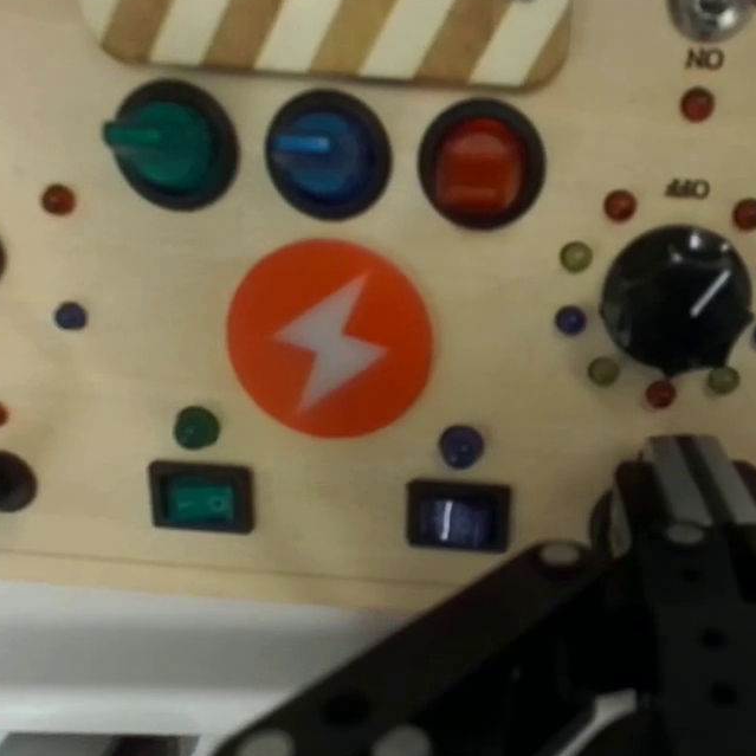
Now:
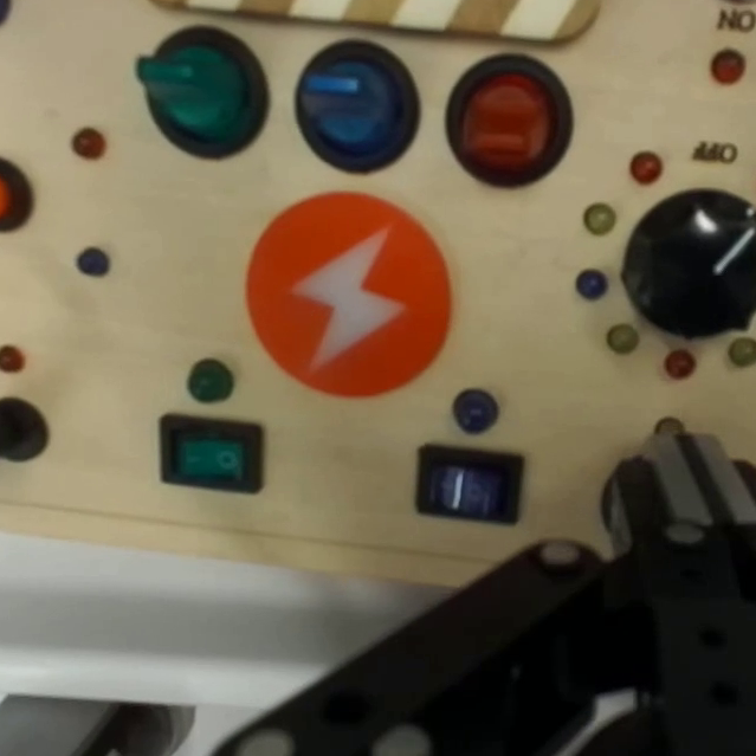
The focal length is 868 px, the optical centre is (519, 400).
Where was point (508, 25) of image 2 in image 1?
[476, 72]
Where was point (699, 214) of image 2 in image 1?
[675, 254]
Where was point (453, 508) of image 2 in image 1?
[443, 539]
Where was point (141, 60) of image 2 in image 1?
[107, 125]
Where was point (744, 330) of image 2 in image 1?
[723, 361]
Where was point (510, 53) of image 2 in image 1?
[479, 98]
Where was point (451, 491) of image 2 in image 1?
[440, 523]
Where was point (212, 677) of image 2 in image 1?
[213, 706]
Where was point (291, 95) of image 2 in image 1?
[261, 145]
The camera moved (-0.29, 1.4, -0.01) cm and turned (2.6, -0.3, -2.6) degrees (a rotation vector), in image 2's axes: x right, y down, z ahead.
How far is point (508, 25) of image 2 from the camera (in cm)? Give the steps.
In image 1: (476, 72)
Lens distortion: small
With the camera's turn undone = (476, 72) rotated by (-2.6, 0.3, 2.6) degrees = (495, 115)
Shift in y = 115 - 25 = 90 px
Pixels from centre = 115 - 400 = -285 px
Depth = (focal length · move down - pixels from centre · move ahead) / shift = (868 · 1.4 - (-285) · (-0.01)) / 90 = (1215.2 - 2.85) / 90 = 1212.35 / 90 = 13.5 cm
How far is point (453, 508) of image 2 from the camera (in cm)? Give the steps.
In image 1: (443, 539)
Lens distortion: small
With the camera's turn undone = (443, 539) rotated by (-2.6, 0.3, 2.6) degrees = (440, 576)
Shift in y = 576 - 508 = 68 px
Pixels from centre = 576 - 400 = 176 px
Depth = (focal length · move down - pixels from centre · move ahead) / shift = (868 · 1.4 - 176 · (-0.01)) / 68 = (1215.2 - (-1.76)) / 68 = 1216.96 / 68 = 17.9 cm
